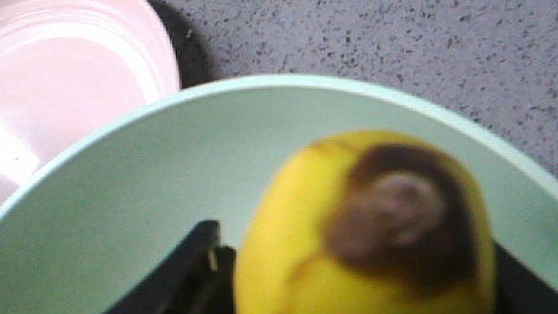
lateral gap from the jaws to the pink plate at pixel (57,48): 14.4 cm left.
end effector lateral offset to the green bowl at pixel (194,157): 4.4 cm left.
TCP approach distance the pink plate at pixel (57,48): 20.3 cm.
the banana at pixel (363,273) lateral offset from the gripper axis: 0.3 cm right.
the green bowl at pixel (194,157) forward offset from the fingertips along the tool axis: 7.1 cm.
